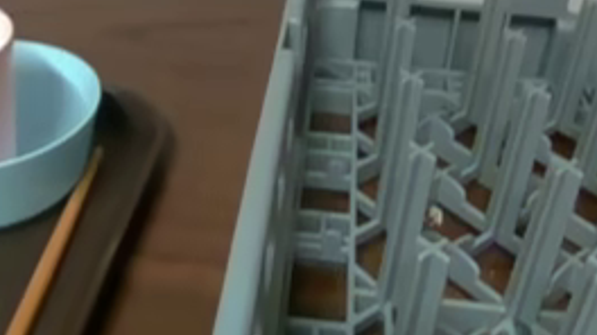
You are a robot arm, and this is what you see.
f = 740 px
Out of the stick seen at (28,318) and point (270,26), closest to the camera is the stick seen at (28,318).
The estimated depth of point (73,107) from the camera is 38.2 centimetres.
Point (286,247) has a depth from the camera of 29.2 centimetres.
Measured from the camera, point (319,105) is 44.0 centimetres away.
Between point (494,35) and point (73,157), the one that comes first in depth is point (73,157).
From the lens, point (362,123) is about 43.0 centimetres away.
